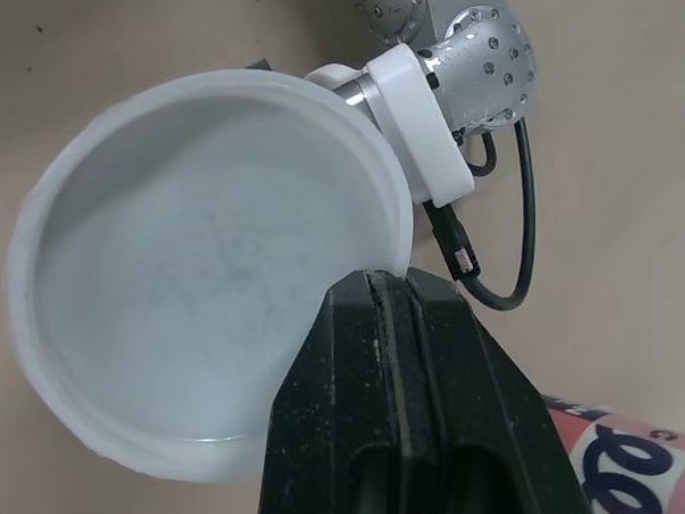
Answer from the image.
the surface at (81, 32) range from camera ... 19.7 centimeters
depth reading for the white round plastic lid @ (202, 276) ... 10.6 centimeters
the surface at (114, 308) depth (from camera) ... 9.8 centimeters
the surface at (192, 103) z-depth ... 8.7 centimeters
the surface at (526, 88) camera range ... 22.7 centimeters
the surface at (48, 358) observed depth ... 8.6 centimeters
